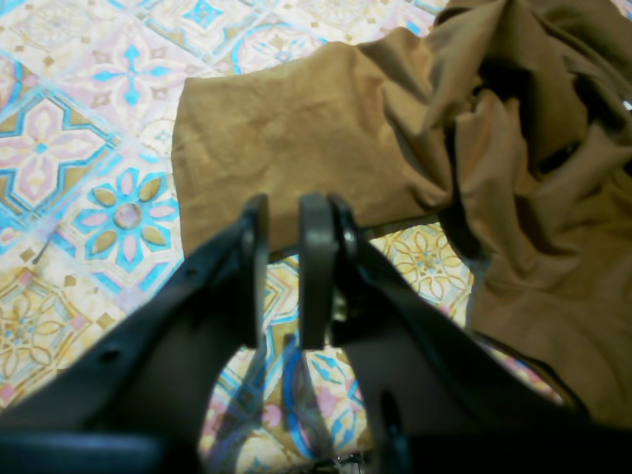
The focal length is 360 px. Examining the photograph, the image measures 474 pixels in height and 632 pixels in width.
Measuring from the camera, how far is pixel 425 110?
0.240 metres

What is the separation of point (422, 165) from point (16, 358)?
263 mm

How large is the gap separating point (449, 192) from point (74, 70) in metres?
0.302

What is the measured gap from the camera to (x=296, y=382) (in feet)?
0.658

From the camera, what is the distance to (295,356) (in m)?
0.206

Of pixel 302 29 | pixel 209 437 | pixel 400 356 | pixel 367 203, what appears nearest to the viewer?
pixel 400 356

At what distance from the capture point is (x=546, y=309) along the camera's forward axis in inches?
8.87

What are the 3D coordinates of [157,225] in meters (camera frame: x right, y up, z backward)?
(-0.105, 0.008, -0.230)

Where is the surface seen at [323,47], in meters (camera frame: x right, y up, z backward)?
(0.005, 0.139, -0.264)

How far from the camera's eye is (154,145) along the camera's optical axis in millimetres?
256

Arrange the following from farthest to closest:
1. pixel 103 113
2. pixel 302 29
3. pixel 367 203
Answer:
pixel 302 29 > pixel 103 113 > pixel 367 203

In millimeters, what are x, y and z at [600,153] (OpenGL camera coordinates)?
(185, 54, -243)

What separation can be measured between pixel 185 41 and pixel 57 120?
0.124 m

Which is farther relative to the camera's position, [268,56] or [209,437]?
[268,56]

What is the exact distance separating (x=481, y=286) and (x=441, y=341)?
7.33 inches

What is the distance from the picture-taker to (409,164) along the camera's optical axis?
0.750 feet

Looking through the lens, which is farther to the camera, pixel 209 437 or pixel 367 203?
pixel 367 203

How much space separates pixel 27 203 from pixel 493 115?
310 mm

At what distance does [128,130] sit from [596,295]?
0.337 meters

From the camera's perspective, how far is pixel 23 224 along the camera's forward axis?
8.68 inches

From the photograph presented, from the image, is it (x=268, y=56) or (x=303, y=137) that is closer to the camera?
(x=303, y=137)

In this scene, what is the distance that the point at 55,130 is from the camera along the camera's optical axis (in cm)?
25.3

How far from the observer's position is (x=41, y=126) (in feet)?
0.829
